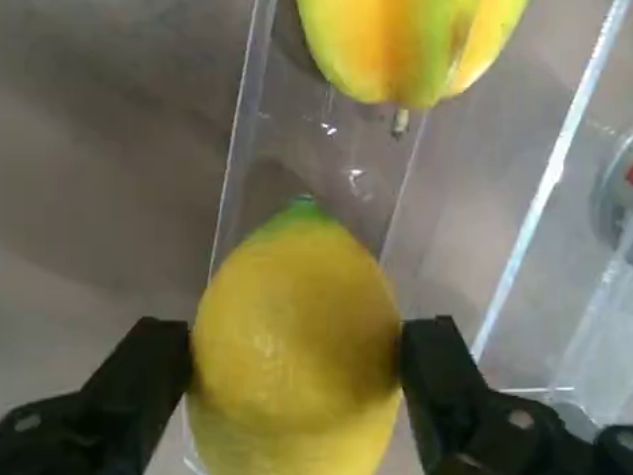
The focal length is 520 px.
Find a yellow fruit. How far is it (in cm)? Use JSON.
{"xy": [293, 399], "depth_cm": 11.8}
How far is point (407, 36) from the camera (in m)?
0.132
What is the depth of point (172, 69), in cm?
17.5
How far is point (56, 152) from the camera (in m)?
0.176
